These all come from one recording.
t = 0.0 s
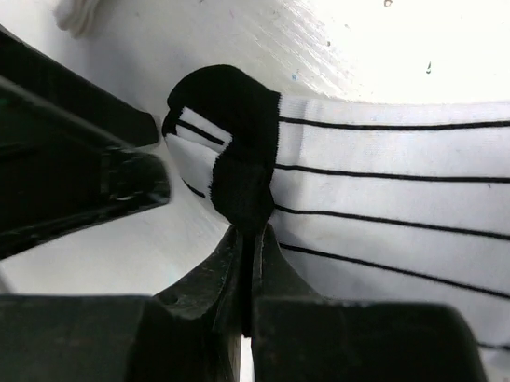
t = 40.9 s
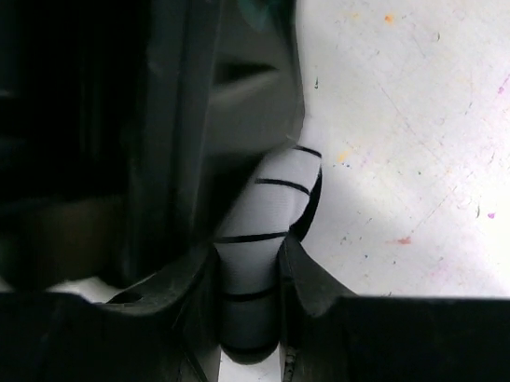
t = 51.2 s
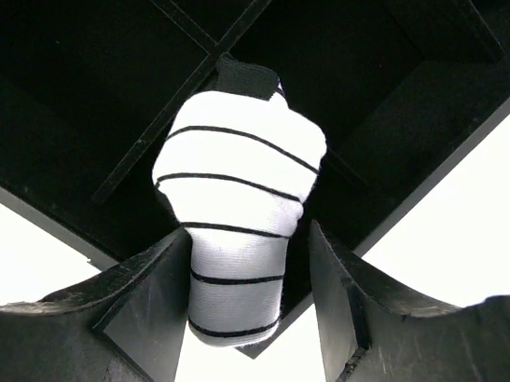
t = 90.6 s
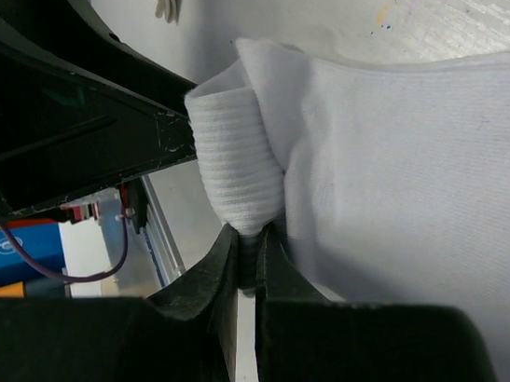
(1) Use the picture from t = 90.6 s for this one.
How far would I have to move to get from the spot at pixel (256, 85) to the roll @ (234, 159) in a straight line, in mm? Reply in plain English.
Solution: Around 27 mm.
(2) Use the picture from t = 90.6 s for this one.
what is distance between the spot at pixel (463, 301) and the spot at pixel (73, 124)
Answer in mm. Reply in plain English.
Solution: Straight line: 143 mm.
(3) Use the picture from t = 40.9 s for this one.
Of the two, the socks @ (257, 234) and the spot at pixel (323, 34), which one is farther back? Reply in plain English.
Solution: The spot at pixel (323, 34) is the more distant one.
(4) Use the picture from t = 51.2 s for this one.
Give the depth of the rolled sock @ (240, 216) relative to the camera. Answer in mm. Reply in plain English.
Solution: Depth: 113 mm.
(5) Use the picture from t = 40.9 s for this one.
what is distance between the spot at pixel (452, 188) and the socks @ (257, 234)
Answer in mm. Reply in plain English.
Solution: My estimate is 94 mm.
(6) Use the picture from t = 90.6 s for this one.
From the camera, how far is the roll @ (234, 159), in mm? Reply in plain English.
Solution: The roll @ (234, 159) sits about 129 mm away.
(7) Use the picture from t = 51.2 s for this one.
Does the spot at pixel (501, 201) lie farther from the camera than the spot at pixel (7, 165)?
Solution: yes
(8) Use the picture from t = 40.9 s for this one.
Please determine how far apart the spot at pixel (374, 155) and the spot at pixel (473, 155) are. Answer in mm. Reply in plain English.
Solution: About 45 mm, straight-line.
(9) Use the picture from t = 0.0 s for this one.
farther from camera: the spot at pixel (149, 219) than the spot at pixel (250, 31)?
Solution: yes
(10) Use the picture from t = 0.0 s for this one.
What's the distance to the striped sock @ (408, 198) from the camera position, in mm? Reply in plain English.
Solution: It's 126 mm away.
